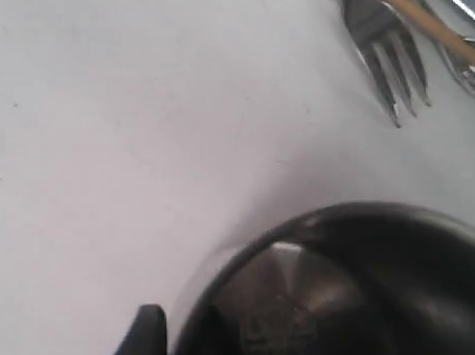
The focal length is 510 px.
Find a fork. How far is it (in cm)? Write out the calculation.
Pixel: (376, 27)
Endpoints: (360, 54), (408, 31)
Size in pixels = √((408 − 360)² + (54 − 31)²) = 53 px
Real size ≈ 2.1 cm
Depth = focal length × real size ÷ size in pixels = 510 × 2.1 ÷ 53 = 20.2 cm
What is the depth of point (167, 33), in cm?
18.6
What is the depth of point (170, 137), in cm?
18.0
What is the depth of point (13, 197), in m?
0.166
